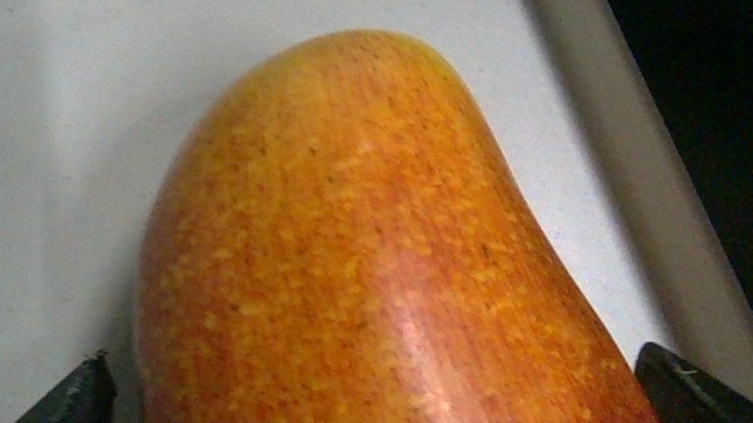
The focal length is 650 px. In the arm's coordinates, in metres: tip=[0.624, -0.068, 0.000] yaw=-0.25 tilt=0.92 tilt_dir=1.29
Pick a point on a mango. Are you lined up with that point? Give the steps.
Mango: at (410, 370)
Spot straight below the gripper: (368, 384)
Gap right in the picture ≈ 0.000 m
Gap up in the picture ≈ -0.005 m, ignoring height (the point only appears above the landing spot because of the viewpoint)
Picture right, in the arm's axes = (cos(yaw), sin(yaw)) = (cos(-0.25), sin(-0.25)) = (0.969, -0.247)
Picture up, in the arm's axes = (-sin(yaw), cos(yaw)) = (0.247, 0.969)
Move = gap right × picture right + gap up × picture up = 0.000 × (0.969, -0.247) + (-0.005) × (0.247, 0.969) = (-0.001, -0.005) m
Goal = tip + move = (0.624, -0.068) + (-0.001, -0.005) = (0.623, -0.073) m
Length of the move = √((-0.001)² + (-0.005)²) = 0.005 m
Lined up (within 0.02 m)? 0.005 < 0.02, so yes
